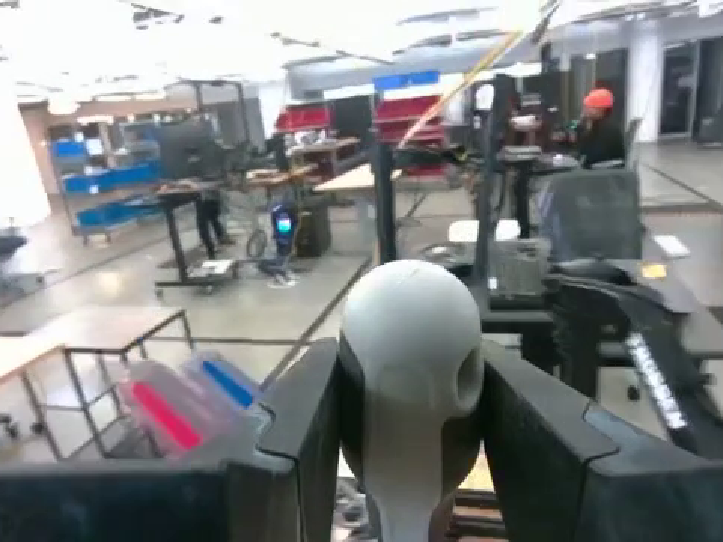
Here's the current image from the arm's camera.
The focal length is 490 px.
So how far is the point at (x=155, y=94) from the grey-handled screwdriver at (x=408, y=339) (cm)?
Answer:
Roughly 595.5 cm
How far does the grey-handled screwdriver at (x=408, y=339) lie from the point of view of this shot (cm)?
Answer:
Roughly 8.7 cm
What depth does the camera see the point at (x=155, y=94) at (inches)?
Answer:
Roughly 207.2 in
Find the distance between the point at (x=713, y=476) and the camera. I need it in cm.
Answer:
Roughly 4.1 cm
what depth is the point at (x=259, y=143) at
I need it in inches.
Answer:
Roughly 211.3 in
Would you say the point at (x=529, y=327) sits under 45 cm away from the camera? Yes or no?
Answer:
No
